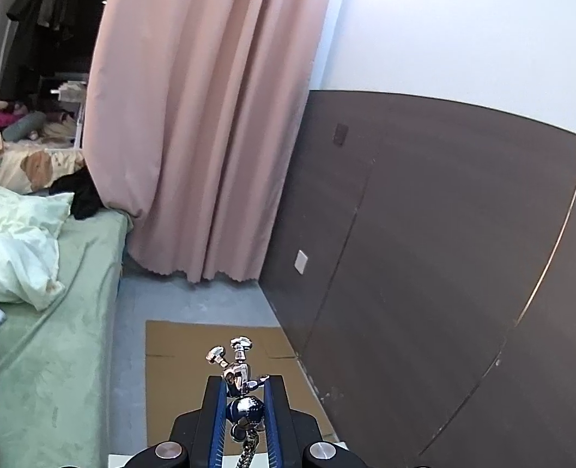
Operator: How far is point column 352, row 238 from where the picture was taken (cm)?
Robot: 127 centimetres.
Operator: In this picture, how far from the camera is the dark panelled wall @ column 459, row 274 (cm)?
Robot: 81 centimetres.
Operator: How far does the bed @ column 61, row 354 lie from the point of view of this shot (cm)?
Robot: 55 centimetres.
Operator: how about point column 471, row 87, is it farther than 190 centimetres from the camera
Robot: No.
Operator: Range to point column 34, row 132 (cm)?
Robot: 173 centimetres.
Operator: Distance of point column 190, row 267 relative to the bed @ column 61, row 354 (cm)?
Robot: 122 centimetres.
